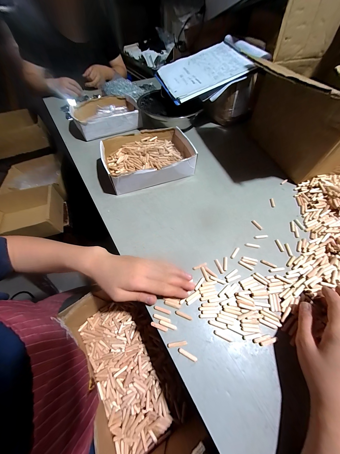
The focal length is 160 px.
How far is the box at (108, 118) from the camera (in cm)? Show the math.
Edges: (74, 122), (137, 107)
Actual size ~ 25.9 cm
Apparent size = sqrt((137 - 74)**2 + (122 - 107)**2) = 65 px
Distance = focal length * actual size / apparent size = 160 * 25.9 / 65 = 63.8 cm
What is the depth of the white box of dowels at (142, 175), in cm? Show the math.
Edges: (104, 169), (193, 145)
Actual size ~ 27.4 cm
Apparent size = sqrt((193 - 104)**2 + (169 - 145)**2) = 92 px
Distance = focal length * actual size / apparent size = 160 * 27.4 / 92 = 47.7 cm
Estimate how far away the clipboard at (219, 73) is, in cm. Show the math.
Edges: (167, 94), (263, 49)
Actual size ~ 37.1 cm
Apparent size = sqrt((263 - 167)**2 + (94 - 49)**2) = 106 px
Distance = focal length * actual size / apparent size = 160 * 37.1 / 106 = 56.0 cm
